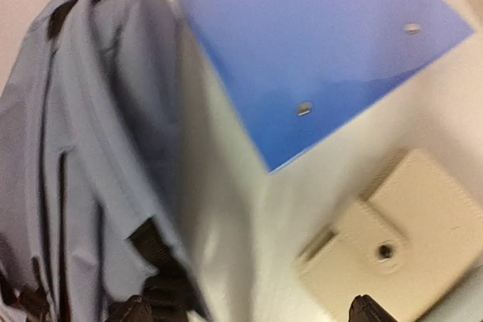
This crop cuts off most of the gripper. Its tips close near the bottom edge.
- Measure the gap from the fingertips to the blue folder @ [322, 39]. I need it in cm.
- approx. 16.6 centimetres
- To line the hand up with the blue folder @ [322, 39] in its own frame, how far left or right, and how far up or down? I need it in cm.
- right 4.2 centimetres and up 8.7 centimetres
